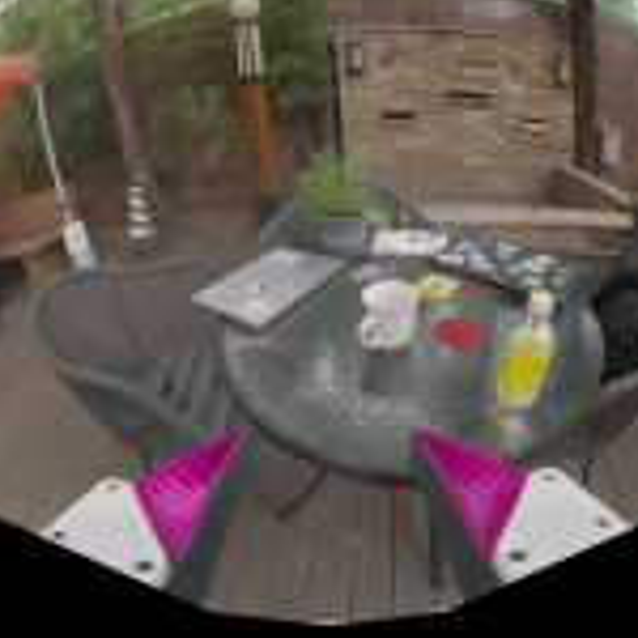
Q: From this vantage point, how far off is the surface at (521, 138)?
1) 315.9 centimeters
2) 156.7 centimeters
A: 1
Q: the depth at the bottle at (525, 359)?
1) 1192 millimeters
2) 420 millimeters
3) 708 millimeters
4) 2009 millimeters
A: 2
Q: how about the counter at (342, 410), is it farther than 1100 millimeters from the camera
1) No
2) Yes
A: 1
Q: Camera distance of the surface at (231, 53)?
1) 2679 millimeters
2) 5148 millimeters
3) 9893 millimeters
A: 1
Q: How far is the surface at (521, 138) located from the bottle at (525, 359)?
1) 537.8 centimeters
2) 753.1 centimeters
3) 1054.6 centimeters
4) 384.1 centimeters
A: 4
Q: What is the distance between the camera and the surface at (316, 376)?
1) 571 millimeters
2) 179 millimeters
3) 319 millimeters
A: 1
